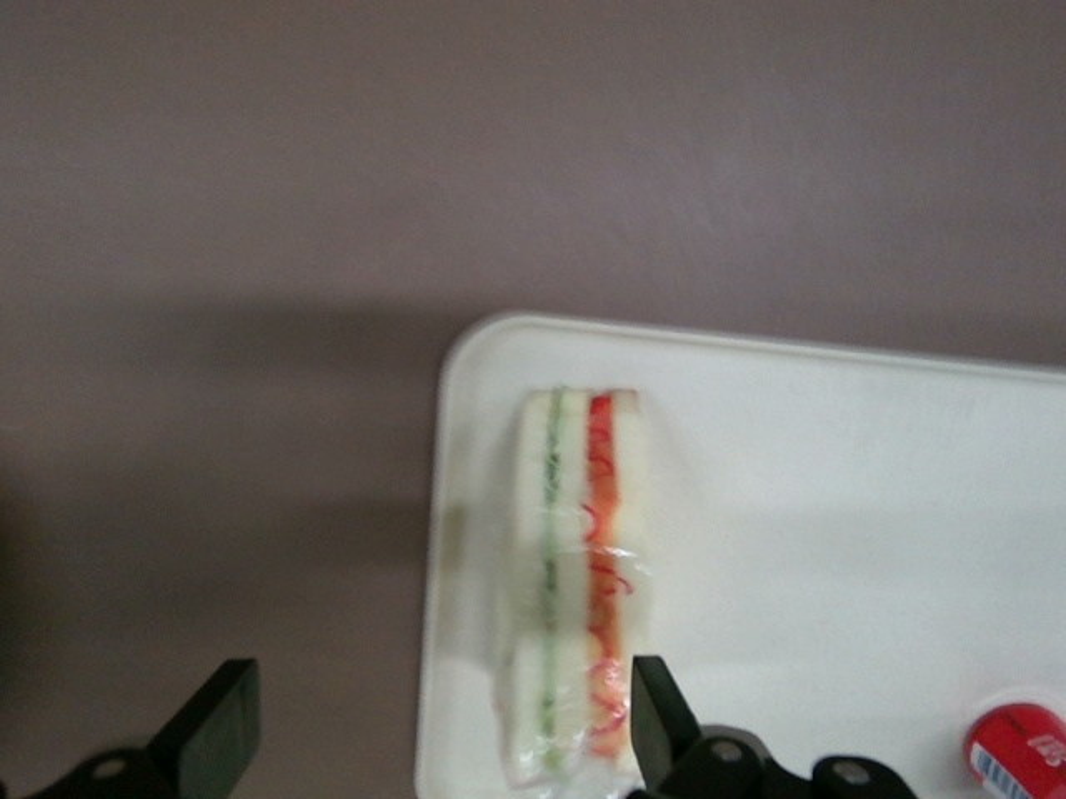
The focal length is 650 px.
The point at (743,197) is 0.0 inches above the table.
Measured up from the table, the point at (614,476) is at 1.6 inches.
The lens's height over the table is 10.8 inches.
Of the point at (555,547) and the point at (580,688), the point at (555,547) is lower.
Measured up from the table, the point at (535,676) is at 3.1 inches.
